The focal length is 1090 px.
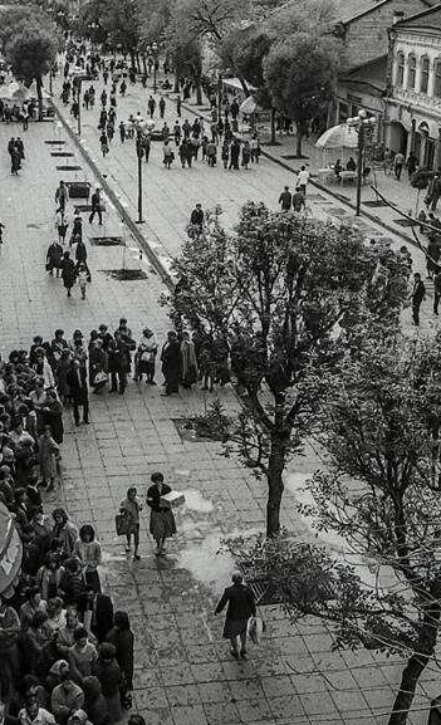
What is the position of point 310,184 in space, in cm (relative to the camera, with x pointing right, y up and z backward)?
(365, 721, -4468)

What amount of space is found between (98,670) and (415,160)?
3891cm

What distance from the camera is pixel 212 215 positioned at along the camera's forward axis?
17165 mm

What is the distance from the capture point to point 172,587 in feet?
48.4

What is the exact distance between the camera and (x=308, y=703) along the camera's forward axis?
1223cm

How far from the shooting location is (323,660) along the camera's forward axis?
13.1 meters

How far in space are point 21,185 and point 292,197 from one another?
13.7m

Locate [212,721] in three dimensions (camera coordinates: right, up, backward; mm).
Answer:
(-82, -3928, -11848)

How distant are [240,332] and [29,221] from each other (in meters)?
24.9

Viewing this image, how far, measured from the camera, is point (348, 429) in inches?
423

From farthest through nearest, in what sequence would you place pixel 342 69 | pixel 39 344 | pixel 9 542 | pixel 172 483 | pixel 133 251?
pixel 342 69, pixel 133 251, pixel 39 344, pixel 172 483, pixel 9 542

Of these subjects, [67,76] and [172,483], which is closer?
[172,483]

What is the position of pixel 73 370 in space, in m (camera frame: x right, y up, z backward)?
(-2.71, -0.14, -20.13)

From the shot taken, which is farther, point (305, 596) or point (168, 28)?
point (168, 28)

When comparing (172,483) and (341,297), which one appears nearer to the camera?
(341,297)

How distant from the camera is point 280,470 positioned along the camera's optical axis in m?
14.9

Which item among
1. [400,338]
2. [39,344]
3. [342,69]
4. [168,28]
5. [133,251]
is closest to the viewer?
[400,338]

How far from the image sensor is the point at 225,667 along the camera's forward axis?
12.9 meters

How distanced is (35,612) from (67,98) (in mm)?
62825

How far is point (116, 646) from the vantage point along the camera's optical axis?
11763mm

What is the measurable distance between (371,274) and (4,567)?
6511 mm

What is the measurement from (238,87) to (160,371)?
131 ft

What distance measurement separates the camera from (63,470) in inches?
721
